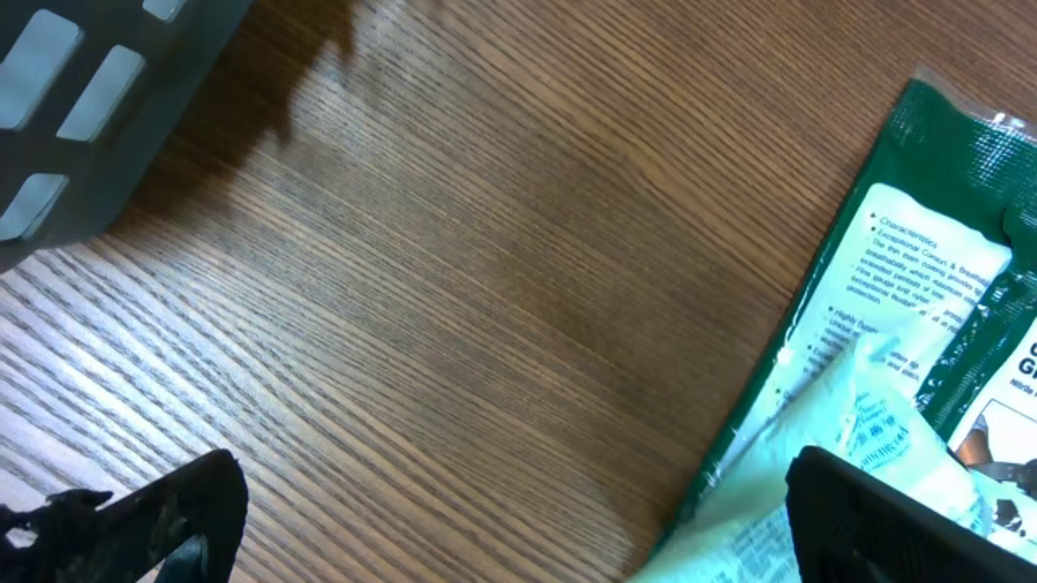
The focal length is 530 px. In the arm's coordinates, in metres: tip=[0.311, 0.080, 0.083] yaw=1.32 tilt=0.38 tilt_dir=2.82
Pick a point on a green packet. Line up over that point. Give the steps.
Green packet: at (927, 248)
Spot straight below the gripper: (510, 367)
Error right in the image ≈ 0.145 m
Error up in the image ≈ 0.044 m
Image right, in the arm's axes = (cos(yaw), sin(yaw)) = (cos(1.32), sin(1.32)) = (0.248, 0.969)
Image up, in the arm's axes = (-sin(yaw), cos(yaw)) = (-0.969, 0.248)
Move = error right × image right + error up × image up = 0.145 × (0.248, 0.969) + 0.044 × (-0.969, 0.248) = (-0.007, 0.151) m
New position = tip + move = (0.311, 0.080) + (-0.007, 0.151) = (0.304, 0.231) m
Length of the move = √((-0.007)² + 0.151²) = 0.151 m
Lined up before moving (within 0.02 m)? 0.151 ≥ 0.02, so no
